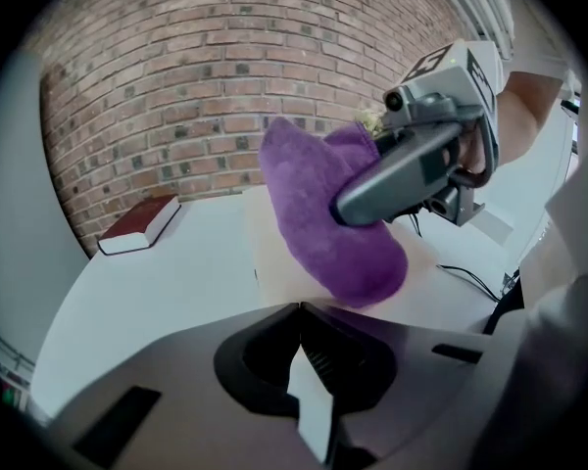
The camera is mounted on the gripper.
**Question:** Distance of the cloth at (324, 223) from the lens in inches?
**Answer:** 4.2 inches.

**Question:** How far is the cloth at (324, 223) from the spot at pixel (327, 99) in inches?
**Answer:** 22.7 inches.

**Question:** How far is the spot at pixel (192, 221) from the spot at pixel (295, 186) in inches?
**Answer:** 14.5 inches.

